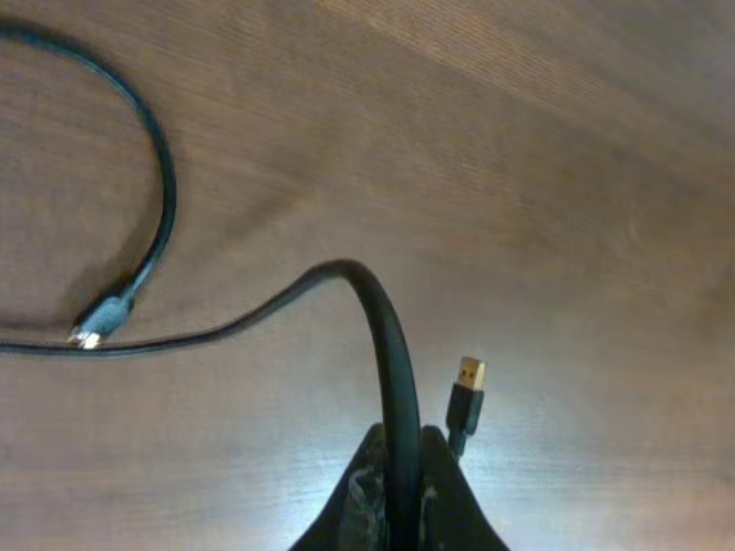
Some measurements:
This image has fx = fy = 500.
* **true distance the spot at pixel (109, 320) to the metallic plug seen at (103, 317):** 0.3 cm
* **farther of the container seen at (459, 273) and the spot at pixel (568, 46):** container not found
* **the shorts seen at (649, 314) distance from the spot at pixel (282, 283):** not in the image
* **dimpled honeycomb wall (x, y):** not in view
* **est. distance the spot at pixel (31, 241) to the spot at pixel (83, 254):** 1.9 cm
